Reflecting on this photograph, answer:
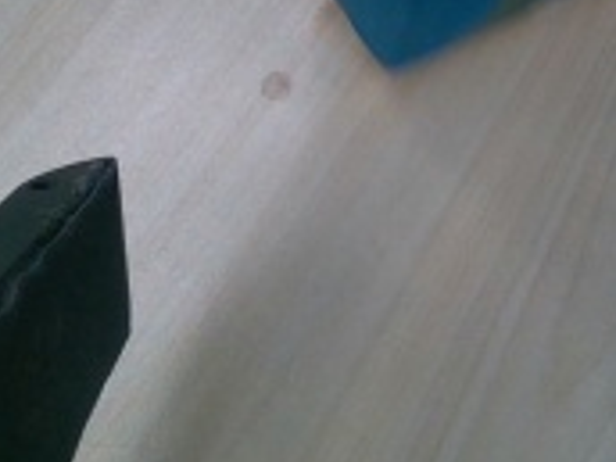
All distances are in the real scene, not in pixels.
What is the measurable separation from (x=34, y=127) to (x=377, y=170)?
68 mm

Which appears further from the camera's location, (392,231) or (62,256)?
(392,231)

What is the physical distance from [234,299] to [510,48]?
0.260ft

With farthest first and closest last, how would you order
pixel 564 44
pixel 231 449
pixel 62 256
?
1. pixel 564 44
2. pixel 231 449
3. pixel 62 256

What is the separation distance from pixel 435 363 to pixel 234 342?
3.8 centimetres

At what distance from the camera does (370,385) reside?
0.487ft

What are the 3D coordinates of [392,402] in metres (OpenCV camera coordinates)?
(0.016, 0.032, 0.148)

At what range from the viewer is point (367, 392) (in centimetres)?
14.8

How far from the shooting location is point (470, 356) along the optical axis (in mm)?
151

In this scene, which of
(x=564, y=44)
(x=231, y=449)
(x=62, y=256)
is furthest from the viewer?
(x=564, y=44)

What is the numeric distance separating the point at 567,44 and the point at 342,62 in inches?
1.99

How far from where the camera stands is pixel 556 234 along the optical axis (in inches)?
6.19

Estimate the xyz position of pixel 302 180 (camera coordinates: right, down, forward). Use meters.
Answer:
(-0.001, -0.010, 0.155)

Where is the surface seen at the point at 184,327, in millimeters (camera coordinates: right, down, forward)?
(-23, 18, 147)

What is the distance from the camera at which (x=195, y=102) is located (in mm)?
156

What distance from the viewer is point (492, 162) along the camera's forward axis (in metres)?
0.159

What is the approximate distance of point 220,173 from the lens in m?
0.153

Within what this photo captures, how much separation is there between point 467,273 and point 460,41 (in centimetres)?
4.9

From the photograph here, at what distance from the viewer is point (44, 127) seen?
15.2 centimetres

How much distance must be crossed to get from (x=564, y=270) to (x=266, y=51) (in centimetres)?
7.5

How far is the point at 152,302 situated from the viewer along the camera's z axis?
0.485ft

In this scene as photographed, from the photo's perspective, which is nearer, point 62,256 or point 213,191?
point 62,256
